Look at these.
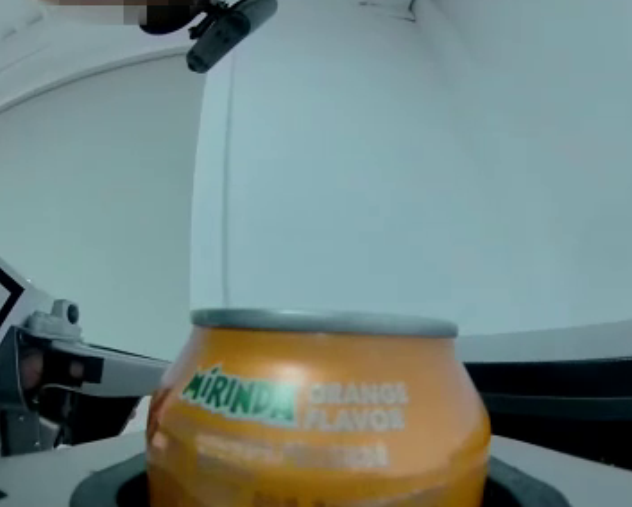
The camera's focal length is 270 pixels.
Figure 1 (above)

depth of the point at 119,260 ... 91 cm
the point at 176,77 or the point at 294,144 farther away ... the point at 176,77
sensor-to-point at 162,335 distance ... 86 cm
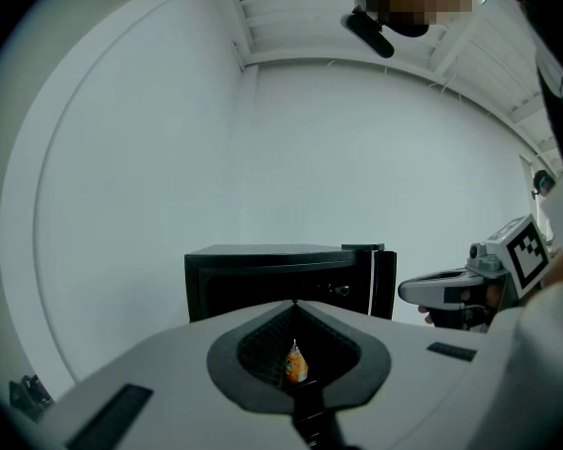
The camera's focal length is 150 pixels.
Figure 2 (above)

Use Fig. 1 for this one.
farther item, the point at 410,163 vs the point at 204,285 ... the point at 410,163
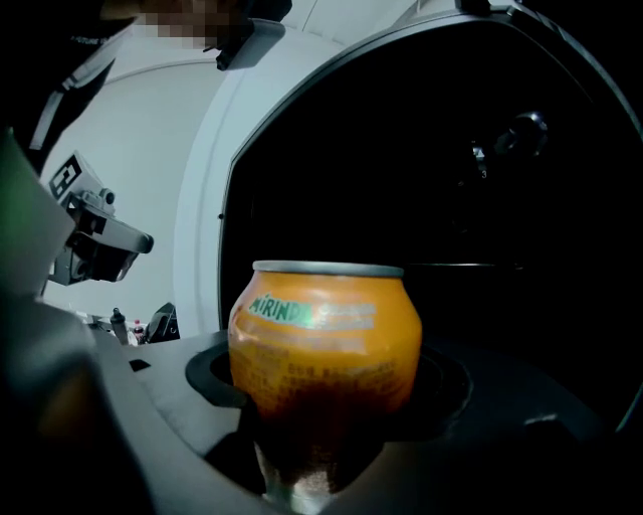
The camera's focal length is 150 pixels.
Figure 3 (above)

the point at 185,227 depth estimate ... 47 cm
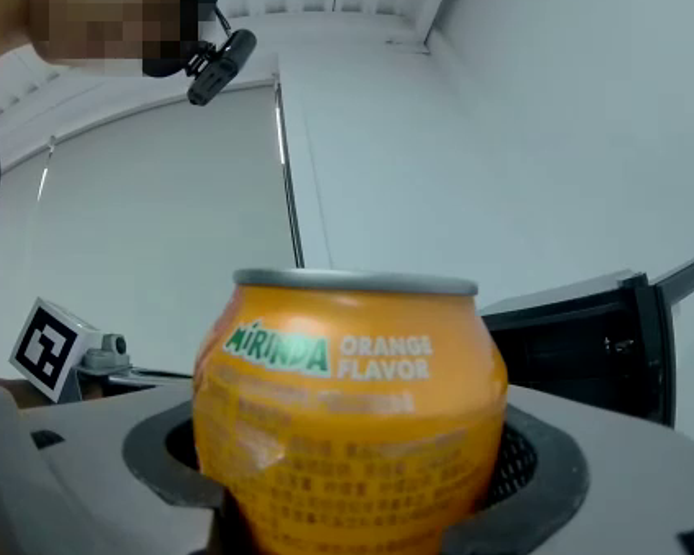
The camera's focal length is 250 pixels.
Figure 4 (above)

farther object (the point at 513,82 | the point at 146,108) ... the point at 146,108
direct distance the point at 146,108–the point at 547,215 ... 235 cm
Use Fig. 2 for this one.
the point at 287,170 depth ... 100 cm
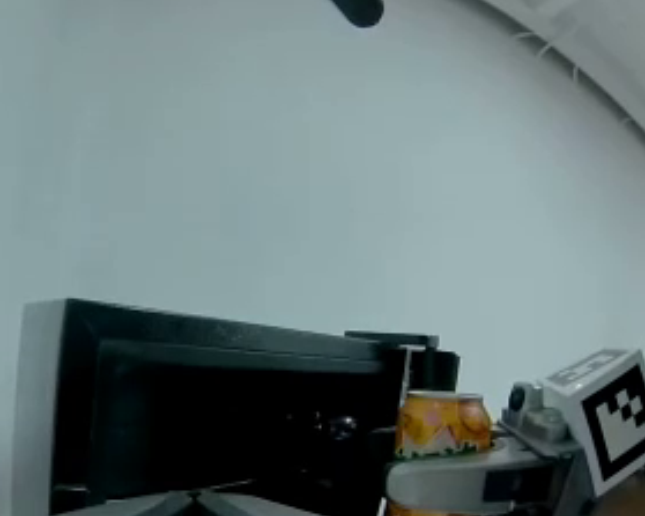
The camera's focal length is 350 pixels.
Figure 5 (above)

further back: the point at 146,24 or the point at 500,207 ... the point at 500,207
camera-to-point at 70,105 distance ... 82 cm
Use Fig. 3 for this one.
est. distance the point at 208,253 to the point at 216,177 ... 32 cm
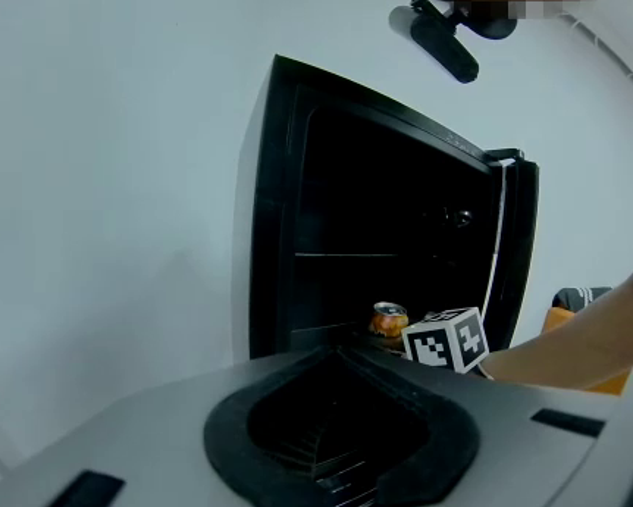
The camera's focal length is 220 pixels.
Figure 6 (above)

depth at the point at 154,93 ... 39 cm
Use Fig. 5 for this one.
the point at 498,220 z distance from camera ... 145 cm
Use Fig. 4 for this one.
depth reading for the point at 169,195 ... 110 cm
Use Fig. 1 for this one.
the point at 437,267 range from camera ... 81 cm
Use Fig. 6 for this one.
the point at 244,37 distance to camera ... 60 cm
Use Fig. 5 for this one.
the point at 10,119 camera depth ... 58 cm
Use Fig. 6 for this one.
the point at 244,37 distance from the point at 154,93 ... 49 cm
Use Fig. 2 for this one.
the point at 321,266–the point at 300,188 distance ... 78 cm
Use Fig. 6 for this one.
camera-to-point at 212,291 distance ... 65 cm
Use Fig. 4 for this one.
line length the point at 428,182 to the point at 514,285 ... 62 cm
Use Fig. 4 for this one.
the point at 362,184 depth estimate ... 101 cm
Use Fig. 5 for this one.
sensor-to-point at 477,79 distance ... 154 cm
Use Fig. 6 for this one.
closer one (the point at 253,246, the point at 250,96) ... the point at 253,246
